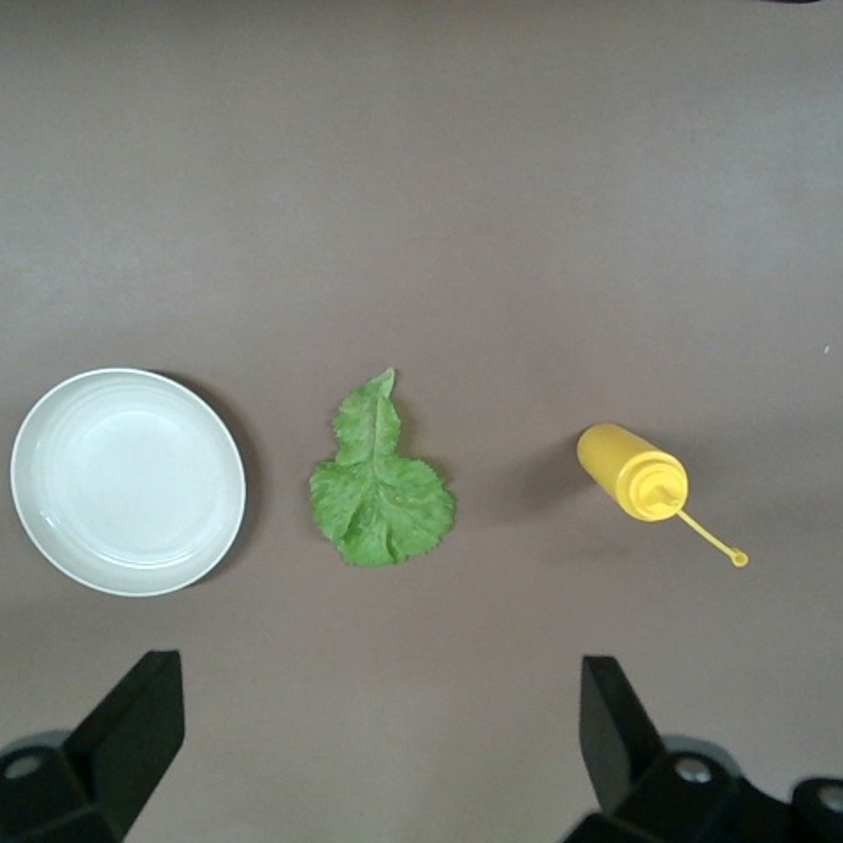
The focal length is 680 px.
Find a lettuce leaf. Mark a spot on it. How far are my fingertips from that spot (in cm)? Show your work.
Where the fingertips would meet: pixel (387, 671), depth ≈ 16.4 cm
Lettuce leaf: pixel (380, 492), depth ≈ 57.6 cm
Forward = object depth − fingertip depth = 57.6 − 16.4 = 41.2 cm
Right of the fingertips ≈ -3.4 cm
Down from the fingertips ≈ -0.2 cm
Total distance = √(forward² + right² + down²) = √(41.2² + (-3.4)² + (-0.2)²) = 41.3 cm
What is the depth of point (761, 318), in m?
0.563
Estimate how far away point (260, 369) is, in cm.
57.5
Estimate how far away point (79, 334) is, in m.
0.572
